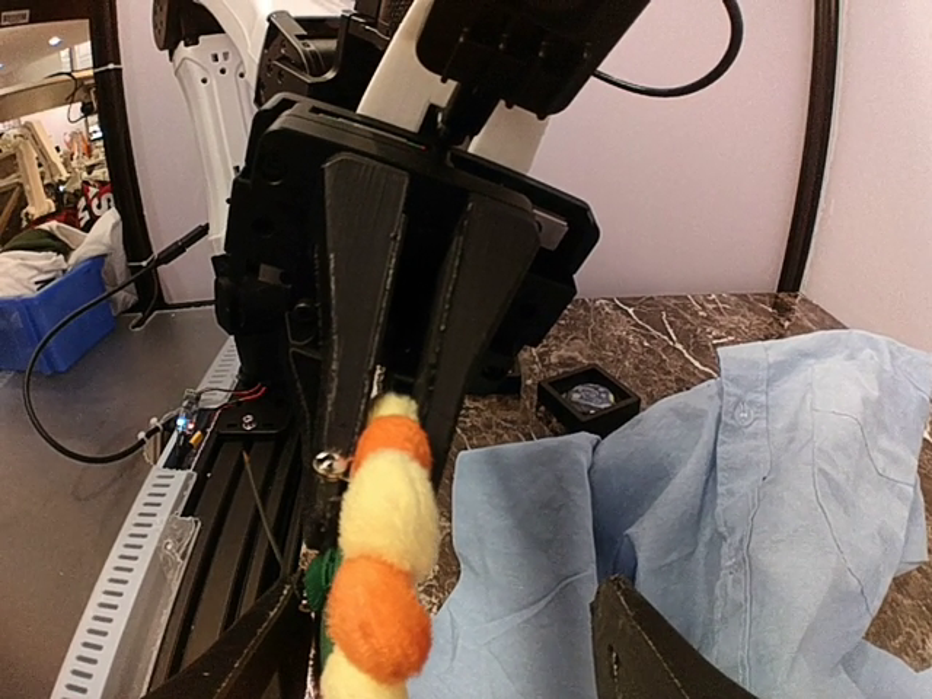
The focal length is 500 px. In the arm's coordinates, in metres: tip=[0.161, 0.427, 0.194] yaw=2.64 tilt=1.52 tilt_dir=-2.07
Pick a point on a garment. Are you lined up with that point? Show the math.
Garment: pixel (759, 508)
Going straight down, the gripper lands at: (454, 603)
Gap right in the picture: about 0.132 m
Gap up in the picture: about 0.069 m
Picture right, in the arm's axes = (cos(yaw), sin(yaw)) = (cos(2.64), sin(2.64)) = (-0.877, 0.481)
Picture up, in the arm's axes = (-sin(yaw), cos(yaw)) = (-0.481, -0.877)
Move = gap right * picture right + gap up * picture up = 0.132 * (-0.877, 0.481) + 0.069 * (-0.481, -0.877) = (-0.149, 0.003) m
Goal = tip + move = (0.161, 0.427) + (-0.149, 0.003) = (0.012, 0.430) m
Distance to move = sqrt((-0.149)^2 + 0.003^2) = 0.149 m
Lined up (within 0.02 m)? 0.149 >= 0.02, so no
